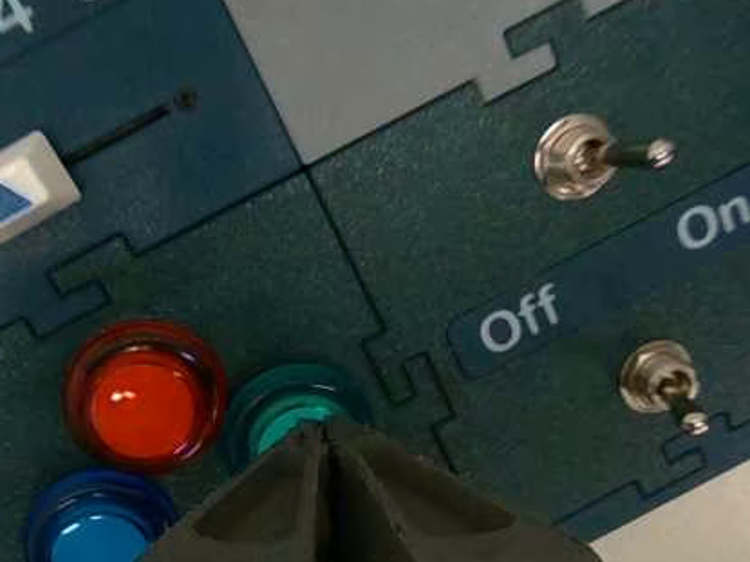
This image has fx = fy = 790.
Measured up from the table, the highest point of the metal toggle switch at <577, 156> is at 0.109 meters.
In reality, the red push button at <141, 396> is 0.031 meters wide.
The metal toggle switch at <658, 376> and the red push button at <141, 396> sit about 0.109 meters from each other.
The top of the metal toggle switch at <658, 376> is 0.095 meters above the table.
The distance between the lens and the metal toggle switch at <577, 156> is 0.154 meters.
